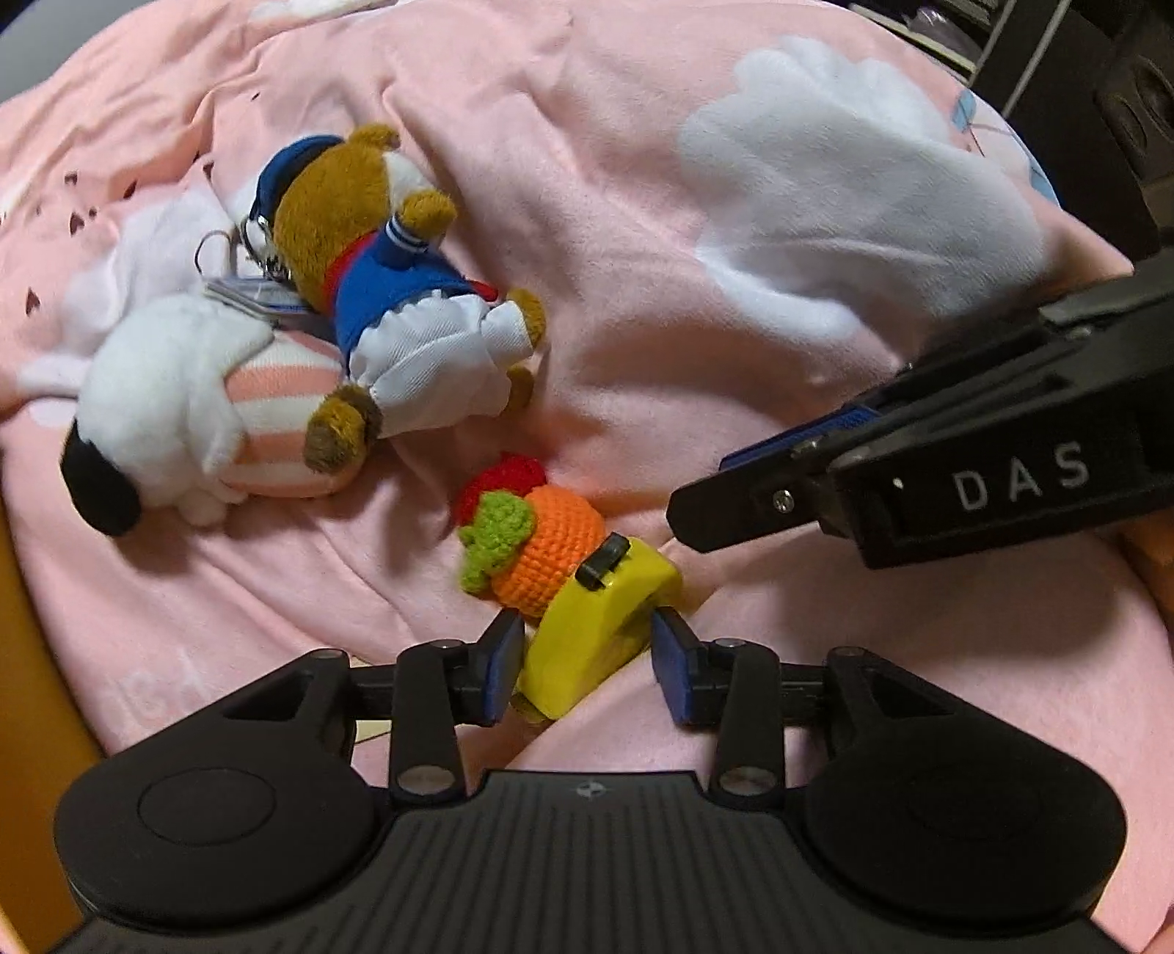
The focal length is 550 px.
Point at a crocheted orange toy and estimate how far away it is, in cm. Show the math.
Position in the image: (527, 541)
Endpoints: (470, 592), (557, 487)
Size in the image = sqrt((557 - 470)**2 + (592 - 487)**2) = 136 px
Real size ~ 4.3 cm
Depth = focal length * real size / size in the image = 550 * 4.3 / 136 = 17.4 cm
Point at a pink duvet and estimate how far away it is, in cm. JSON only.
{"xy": [748, 203], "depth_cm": 14.0}
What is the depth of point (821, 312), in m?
0.15
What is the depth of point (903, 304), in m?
0.14
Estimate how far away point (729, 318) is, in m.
0.15
